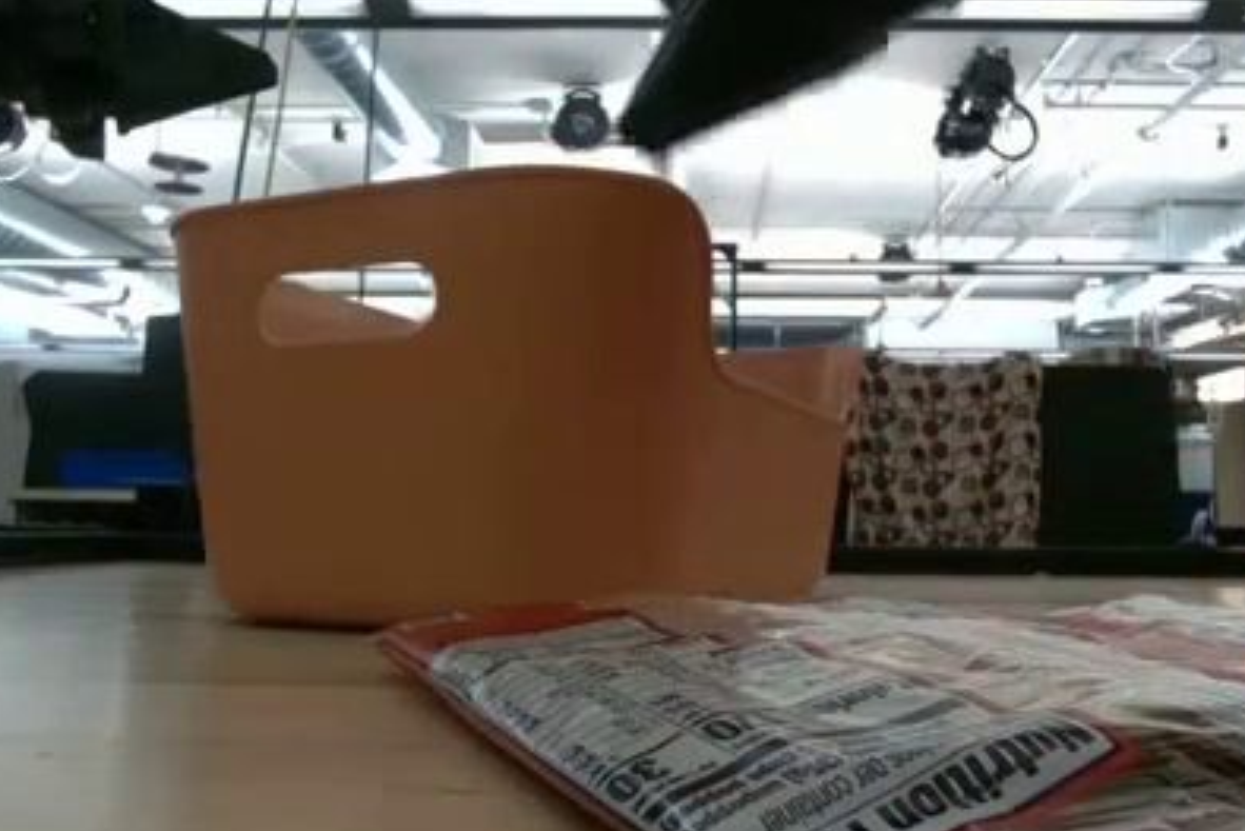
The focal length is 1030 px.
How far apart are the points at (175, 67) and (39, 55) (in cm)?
6.6
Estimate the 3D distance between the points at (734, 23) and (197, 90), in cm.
36.5
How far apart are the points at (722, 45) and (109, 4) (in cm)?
35.1
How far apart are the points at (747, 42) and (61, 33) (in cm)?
30.7
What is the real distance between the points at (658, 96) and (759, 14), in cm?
2.5
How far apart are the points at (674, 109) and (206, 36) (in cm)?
36.0
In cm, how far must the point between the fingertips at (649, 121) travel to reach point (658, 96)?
1.1
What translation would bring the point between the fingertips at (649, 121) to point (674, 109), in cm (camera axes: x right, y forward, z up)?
0.5, -1.0, 0.0
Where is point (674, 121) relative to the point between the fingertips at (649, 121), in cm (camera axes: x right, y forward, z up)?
0.5, -0.9, -0.3
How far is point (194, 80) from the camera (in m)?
0.46
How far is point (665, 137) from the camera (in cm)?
21.9
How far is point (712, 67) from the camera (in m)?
0.20
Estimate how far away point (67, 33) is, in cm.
37.9
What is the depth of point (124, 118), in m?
0.48
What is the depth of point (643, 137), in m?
0.22
